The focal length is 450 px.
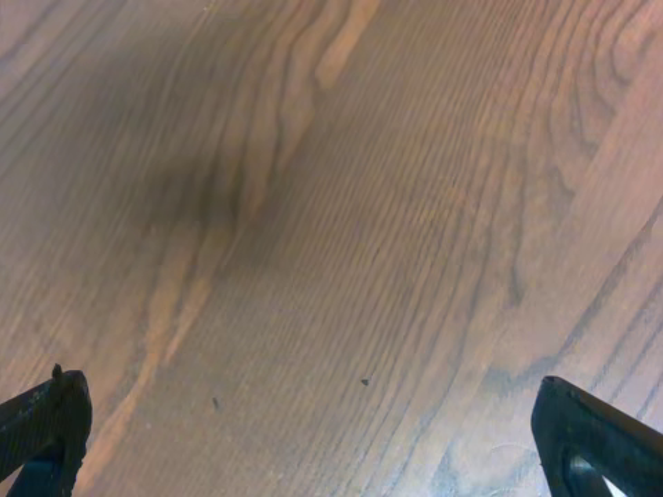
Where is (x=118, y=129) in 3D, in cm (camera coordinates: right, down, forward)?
(-16.5, -9.3, 33.8)

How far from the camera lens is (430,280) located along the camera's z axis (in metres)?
0.29

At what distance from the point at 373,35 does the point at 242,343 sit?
241 mm

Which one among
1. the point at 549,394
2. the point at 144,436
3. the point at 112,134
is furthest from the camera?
the point at 112,134

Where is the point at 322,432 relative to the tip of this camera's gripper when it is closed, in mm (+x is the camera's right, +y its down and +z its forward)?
(-1, 81, 185)

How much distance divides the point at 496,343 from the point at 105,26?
0.38 metres

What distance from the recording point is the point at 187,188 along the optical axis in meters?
0.32

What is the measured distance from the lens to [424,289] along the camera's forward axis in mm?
292

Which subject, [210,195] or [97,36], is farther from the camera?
[97,36]

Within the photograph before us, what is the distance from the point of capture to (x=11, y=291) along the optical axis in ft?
1.05

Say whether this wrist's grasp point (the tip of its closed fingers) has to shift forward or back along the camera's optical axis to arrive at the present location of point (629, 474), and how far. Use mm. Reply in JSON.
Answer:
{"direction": "back", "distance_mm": 24}

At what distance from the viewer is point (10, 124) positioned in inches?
13.76

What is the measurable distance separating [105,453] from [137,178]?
7.59 inches

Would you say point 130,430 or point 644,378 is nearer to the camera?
point 644,378

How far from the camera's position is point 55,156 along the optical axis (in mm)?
339

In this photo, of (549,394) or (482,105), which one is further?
(482,105)

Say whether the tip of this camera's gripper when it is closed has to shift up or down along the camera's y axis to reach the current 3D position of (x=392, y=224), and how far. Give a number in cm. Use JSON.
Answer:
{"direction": "up", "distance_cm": 5.1}

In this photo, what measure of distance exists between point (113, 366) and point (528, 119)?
329mm

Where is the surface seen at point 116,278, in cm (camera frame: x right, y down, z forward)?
(-15.4, 2.1, 31.4)

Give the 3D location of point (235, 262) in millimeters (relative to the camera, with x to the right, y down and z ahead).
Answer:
(-66, 10, 307)

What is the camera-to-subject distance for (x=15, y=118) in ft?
1.15

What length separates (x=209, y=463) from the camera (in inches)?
11.14

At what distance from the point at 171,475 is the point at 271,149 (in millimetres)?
229

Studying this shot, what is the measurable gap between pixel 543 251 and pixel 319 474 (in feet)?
0.65

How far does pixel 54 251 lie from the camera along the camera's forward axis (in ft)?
1.06

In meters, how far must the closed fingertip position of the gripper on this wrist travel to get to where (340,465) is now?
0.21

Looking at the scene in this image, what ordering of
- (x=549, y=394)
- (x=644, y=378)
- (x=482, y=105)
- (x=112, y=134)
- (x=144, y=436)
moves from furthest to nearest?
(x=112, y=134) > (x=482, y=105) > (x=144, y=436) > (x=644, y=378) > (x=549, y=394)
